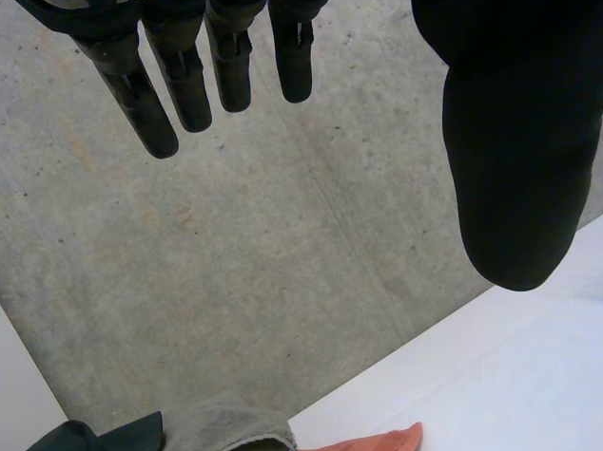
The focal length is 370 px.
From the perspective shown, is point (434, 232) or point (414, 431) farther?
point (434, 232)

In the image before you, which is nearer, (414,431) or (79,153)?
(414,431)

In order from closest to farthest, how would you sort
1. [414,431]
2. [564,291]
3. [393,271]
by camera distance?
1. [414,431]
2. [564,291]
3. [393,271]

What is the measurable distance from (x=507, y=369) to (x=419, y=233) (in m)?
0.303

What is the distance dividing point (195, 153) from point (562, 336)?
62.8 centimetres

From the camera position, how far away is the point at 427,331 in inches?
28.07

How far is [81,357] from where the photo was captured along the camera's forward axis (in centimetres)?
61.8

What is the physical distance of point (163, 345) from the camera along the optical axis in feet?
2.103

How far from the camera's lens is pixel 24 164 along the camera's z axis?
0.614 m

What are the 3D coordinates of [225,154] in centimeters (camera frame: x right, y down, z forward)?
(-13.6, -12.8, 67.2)

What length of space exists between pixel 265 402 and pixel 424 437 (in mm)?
311

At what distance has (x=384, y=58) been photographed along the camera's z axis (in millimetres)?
732

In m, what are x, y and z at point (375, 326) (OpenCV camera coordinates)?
(0.140, 0.192, 0.707)

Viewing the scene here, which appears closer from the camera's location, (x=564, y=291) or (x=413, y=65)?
(x=564, y=291)

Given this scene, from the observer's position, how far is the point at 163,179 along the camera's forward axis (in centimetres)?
65.1

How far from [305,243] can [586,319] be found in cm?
43.5

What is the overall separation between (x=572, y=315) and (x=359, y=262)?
33.6 centimetres

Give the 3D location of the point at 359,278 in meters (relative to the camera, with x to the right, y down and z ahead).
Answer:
(0.109, 0.101, 0.706)

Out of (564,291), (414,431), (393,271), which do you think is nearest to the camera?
(414,431)

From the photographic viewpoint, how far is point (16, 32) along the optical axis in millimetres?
619

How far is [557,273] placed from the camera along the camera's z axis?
65.7cm

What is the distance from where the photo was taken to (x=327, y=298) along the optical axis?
694mm

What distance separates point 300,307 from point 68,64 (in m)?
0.580
